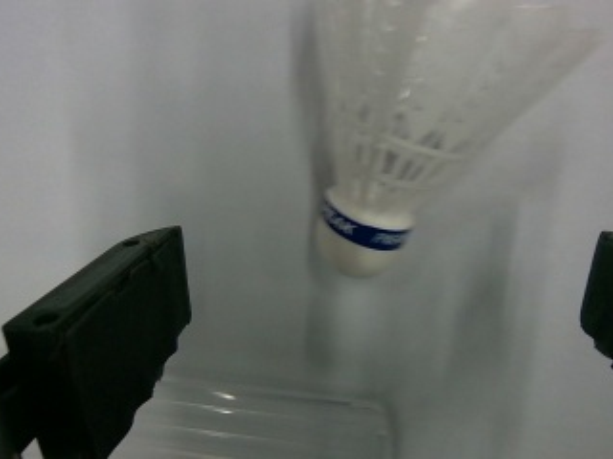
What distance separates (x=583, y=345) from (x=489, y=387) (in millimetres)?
33

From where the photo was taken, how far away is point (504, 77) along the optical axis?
11.6 centimetres

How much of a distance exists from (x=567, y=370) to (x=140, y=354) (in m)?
0.129

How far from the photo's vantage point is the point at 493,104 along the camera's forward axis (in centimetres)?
11.8

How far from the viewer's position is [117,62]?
0.452ft

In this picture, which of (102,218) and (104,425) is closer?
(104,425)

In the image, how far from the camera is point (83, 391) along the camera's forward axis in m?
0.065

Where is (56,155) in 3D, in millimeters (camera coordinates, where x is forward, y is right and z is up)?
(149, -84, 25)

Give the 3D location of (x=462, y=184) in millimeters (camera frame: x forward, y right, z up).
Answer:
(124, 48, 14)

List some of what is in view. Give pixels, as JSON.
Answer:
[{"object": "shuttlecock", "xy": [401, 144]}]

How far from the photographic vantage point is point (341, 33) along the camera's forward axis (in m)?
0.123

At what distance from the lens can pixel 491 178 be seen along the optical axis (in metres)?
0.122

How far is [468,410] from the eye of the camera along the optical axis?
0.454 feet

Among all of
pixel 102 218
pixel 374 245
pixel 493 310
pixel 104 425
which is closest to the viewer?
pixel 104 425

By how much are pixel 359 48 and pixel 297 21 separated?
2.0cm

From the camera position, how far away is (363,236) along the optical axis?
10.8 cm

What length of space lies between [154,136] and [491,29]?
10.9 centimetres
